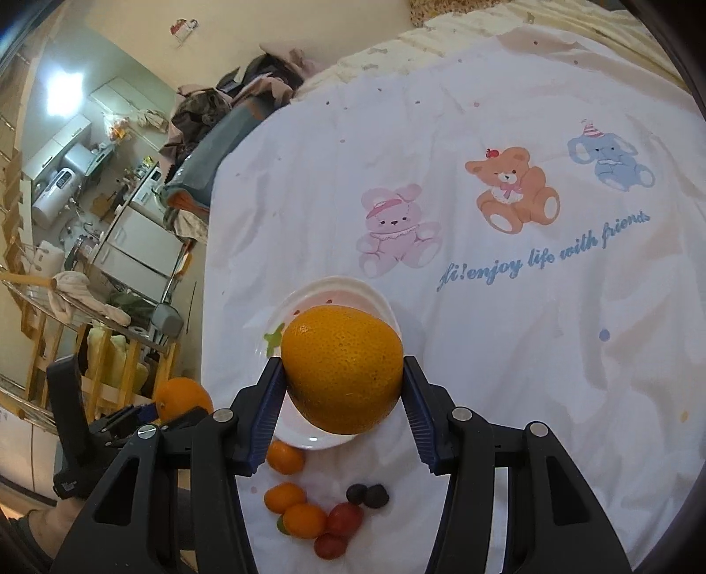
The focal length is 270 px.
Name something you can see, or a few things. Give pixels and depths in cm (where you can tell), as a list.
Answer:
- wooden rack (110, 367)
- white cloth (507, 133): 27.9 cm

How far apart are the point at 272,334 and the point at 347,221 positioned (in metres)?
0.187

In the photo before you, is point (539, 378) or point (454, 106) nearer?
point (539, 378)

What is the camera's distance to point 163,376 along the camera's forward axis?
1217 millimetres

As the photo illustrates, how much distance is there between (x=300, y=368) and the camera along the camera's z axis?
107 mm

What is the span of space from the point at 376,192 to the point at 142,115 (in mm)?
3120

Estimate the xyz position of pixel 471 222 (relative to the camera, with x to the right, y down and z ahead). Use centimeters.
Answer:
(13.9, -7.8, 26.4)

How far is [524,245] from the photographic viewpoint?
0.734 feet

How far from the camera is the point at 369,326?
115 mm

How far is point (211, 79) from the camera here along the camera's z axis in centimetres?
101.0

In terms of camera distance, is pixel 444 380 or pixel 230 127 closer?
pixel 444 380

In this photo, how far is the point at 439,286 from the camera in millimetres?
259

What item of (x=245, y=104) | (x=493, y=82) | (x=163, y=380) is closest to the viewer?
(x=493, y=82)

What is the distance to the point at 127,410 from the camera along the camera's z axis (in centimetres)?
20.8

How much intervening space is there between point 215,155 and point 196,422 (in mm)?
563

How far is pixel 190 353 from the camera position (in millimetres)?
1468

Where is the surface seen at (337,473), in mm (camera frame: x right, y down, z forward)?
(-5, 179, 230)

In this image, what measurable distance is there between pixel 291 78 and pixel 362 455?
130.7cm
